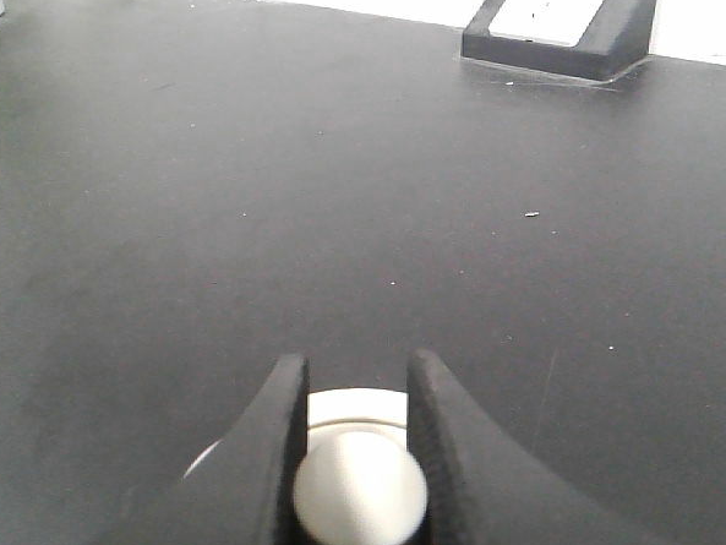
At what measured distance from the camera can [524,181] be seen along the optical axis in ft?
1.281

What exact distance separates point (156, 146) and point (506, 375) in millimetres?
349

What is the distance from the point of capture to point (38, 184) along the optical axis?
441mm

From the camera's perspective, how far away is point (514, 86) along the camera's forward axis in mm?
526

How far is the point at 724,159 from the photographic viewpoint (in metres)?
0.394

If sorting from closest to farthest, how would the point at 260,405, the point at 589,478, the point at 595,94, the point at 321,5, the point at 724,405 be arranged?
the point at 260,405 < the point at 589,478 < the point at 724,405 < the point at 595,94 < the point at 321,5

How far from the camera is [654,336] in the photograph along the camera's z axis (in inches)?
10.69

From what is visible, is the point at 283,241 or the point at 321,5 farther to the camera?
the point at 321,5

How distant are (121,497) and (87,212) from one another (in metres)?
0.235

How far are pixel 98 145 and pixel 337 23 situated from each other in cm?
37.3

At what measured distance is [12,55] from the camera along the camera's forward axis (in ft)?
2.417

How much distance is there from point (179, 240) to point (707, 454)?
0.937 ft

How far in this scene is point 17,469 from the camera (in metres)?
0.238

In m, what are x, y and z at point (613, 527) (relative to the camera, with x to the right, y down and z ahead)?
(0.027, 0.027, 0.067)

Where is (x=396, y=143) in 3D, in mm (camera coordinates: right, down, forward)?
(25, -97, 451)

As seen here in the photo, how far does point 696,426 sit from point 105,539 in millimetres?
226

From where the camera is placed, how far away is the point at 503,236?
13.44 inches

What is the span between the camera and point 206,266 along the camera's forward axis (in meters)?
0.340

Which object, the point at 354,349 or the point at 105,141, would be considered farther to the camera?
the point at 105,141

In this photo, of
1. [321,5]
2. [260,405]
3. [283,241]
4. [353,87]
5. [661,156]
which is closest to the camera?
[260,405]

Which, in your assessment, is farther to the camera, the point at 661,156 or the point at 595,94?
the point at 595,94

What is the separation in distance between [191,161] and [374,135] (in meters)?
0.140

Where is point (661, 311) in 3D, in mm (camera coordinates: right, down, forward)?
(137, 18, 284)
